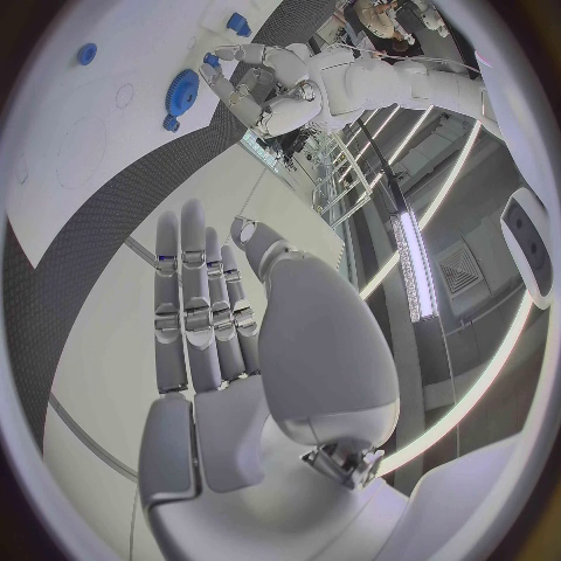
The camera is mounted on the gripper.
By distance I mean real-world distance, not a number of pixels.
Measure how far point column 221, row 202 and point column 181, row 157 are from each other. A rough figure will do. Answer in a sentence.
The distance of point column 221, row 202 from point column 181, row 157 is about 59 cm.
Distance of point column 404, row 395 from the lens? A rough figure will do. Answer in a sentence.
Point column 404, row 395 lies at roughly 114 cm from the camera.
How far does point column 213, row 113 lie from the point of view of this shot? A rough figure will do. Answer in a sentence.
Relative to the camera, point column 213, row 113 sits at a depth of 26 cm.
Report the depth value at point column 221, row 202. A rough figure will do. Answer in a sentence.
From the look of it, point column 221, row 202 is 84 cm from the camera.
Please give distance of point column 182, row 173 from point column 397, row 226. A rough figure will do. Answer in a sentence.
Point column 182, row 173 and point column 397, row 226 sit about 74 cm from each other.
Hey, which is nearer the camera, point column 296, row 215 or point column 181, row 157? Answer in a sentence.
Comparing point column 296, row 215 with point column 181, row 157, the nearer to the camera is point column 181, row 157.
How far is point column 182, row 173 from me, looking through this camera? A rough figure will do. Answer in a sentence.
Point column 182, row 173 lies at roughly 33 cm from the camera.
